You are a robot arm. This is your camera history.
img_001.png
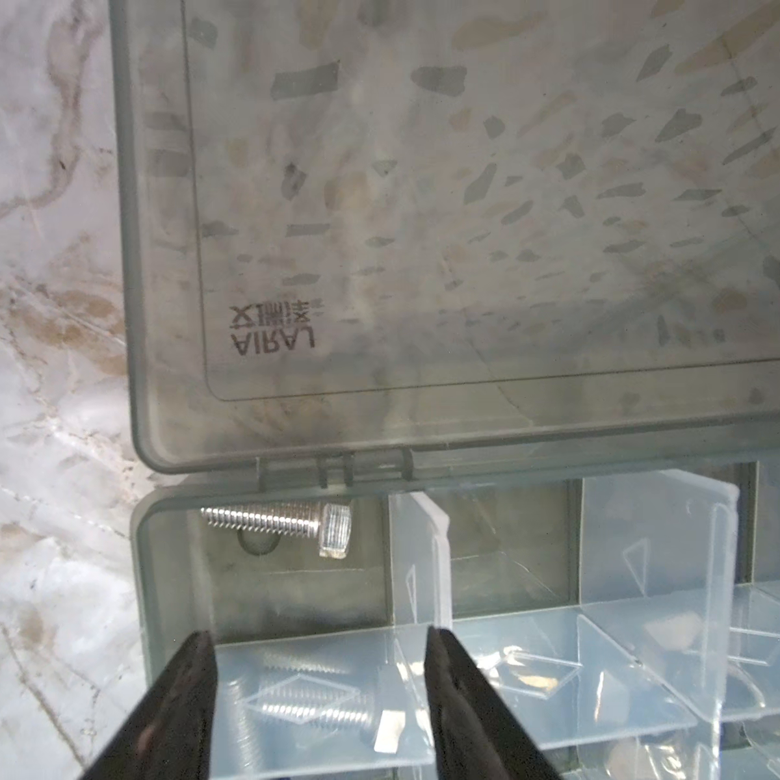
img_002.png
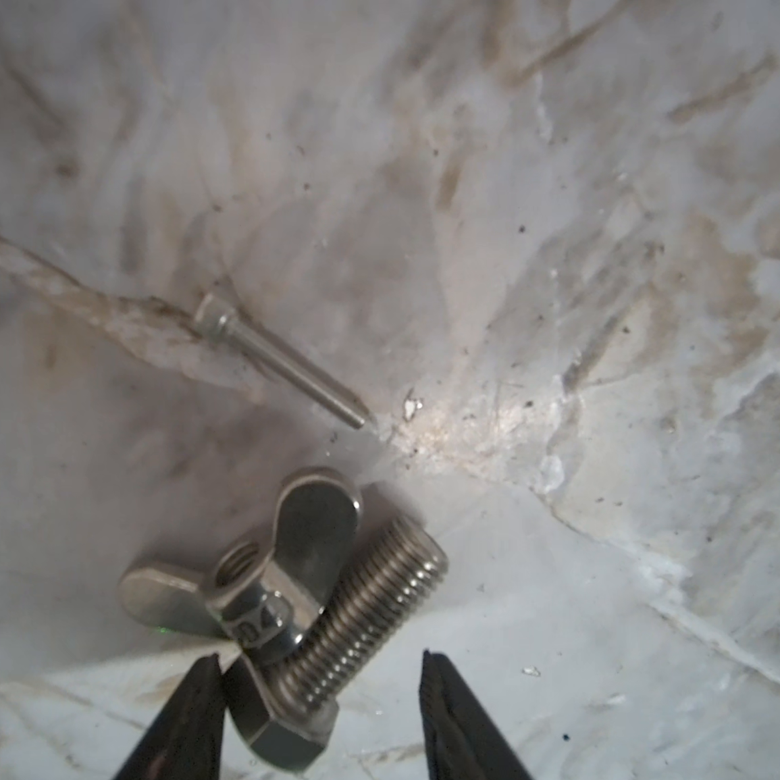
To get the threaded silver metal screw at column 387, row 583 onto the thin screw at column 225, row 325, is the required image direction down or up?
up
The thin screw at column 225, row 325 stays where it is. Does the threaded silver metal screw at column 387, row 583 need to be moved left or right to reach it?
left
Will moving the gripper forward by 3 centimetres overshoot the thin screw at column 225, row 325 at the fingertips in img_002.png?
yes
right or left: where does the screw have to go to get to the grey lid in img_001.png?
right
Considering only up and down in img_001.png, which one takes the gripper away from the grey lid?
down
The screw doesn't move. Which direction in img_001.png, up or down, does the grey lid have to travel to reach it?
down
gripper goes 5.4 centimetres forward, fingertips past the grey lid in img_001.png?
no
